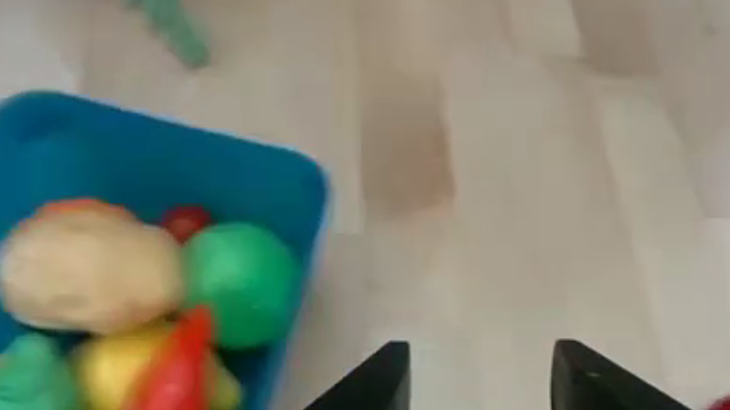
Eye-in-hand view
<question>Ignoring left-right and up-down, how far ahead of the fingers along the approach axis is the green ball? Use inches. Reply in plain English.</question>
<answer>Something like 4.4 inches.</answer>
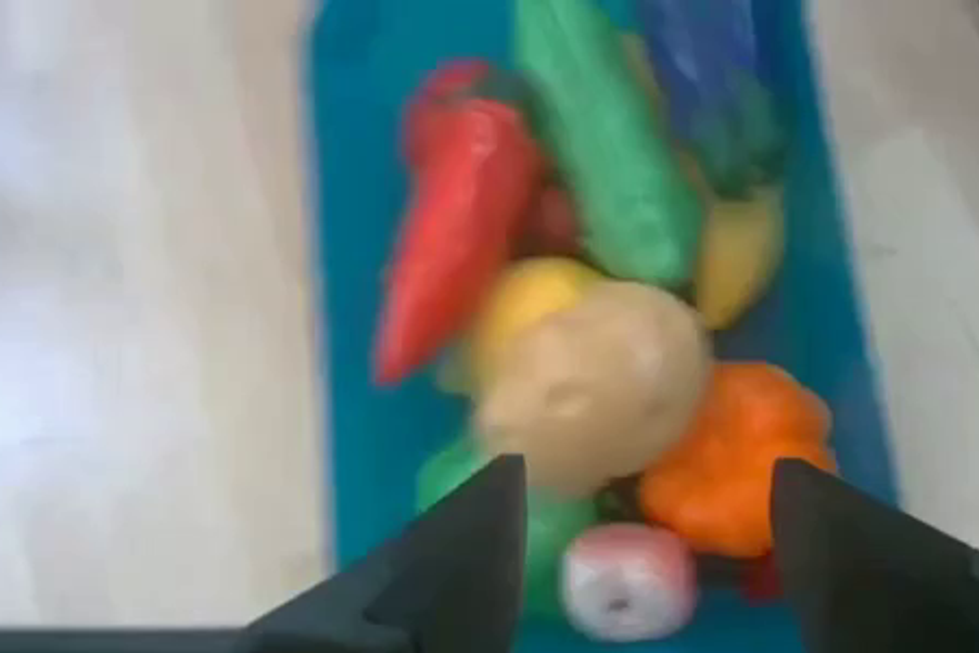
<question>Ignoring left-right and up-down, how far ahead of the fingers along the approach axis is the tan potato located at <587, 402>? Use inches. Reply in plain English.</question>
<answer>Something like 1.7 inches.</answer>
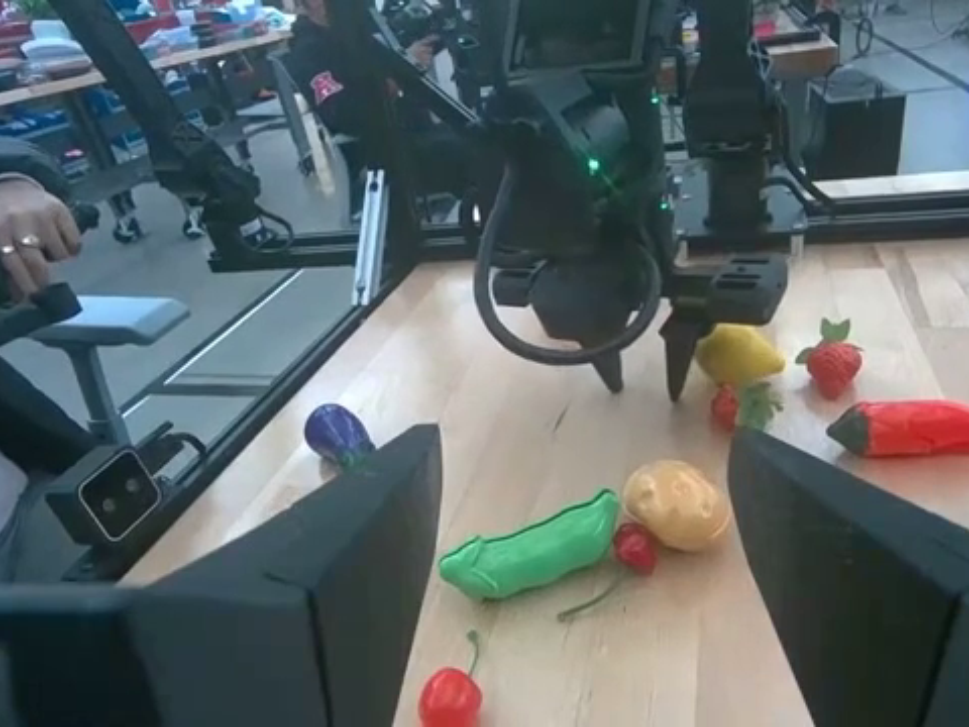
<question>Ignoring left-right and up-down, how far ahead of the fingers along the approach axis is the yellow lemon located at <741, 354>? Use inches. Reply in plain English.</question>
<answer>Something like 11.7 inches.</answer>
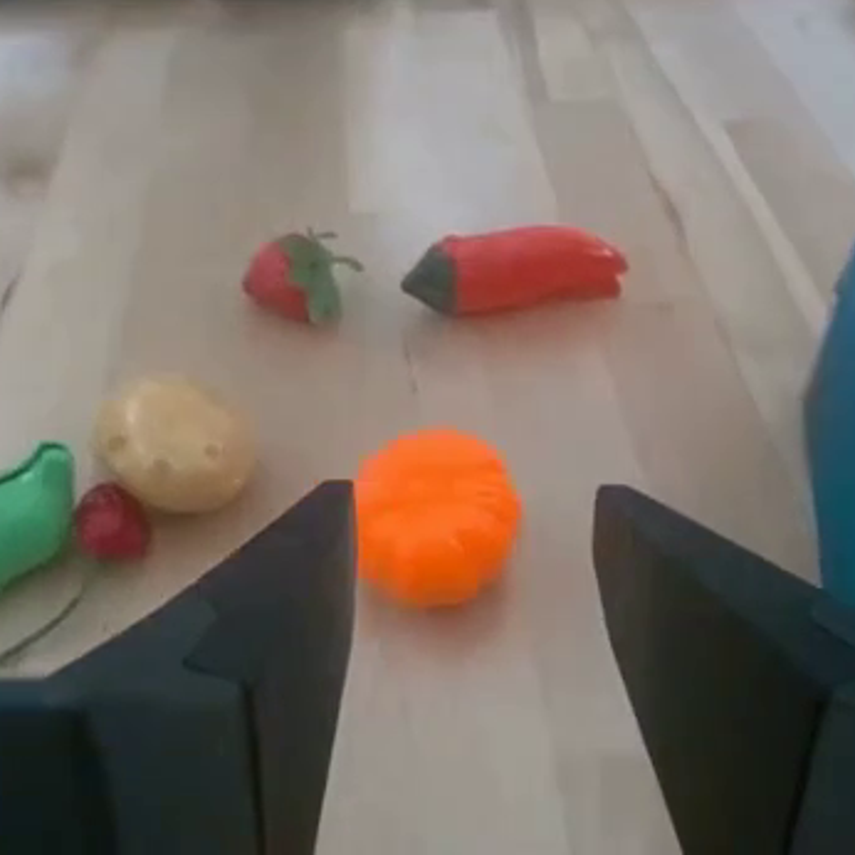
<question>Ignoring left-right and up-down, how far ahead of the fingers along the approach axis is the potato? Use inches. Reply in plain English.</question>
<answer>Something like 5.0 inches.</answer>
